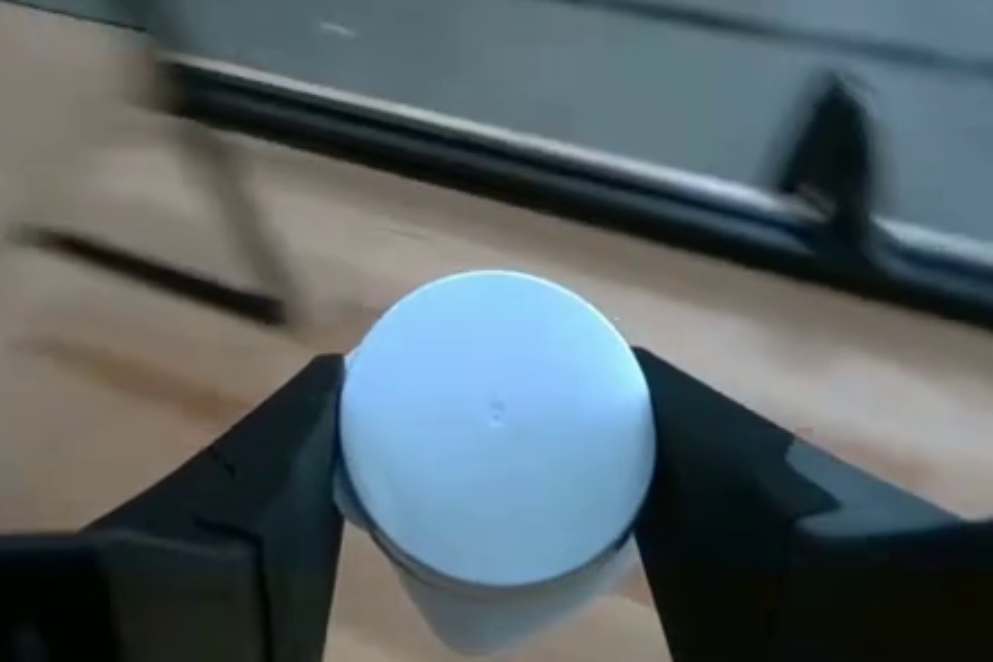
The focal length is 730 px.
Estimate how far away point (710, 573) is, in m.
0.073
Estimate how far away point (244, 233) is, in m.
0.343
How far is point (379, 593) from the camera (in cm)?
24.4
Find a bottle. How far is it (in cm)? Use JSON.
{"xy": [498, 442], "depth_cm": 8.7}
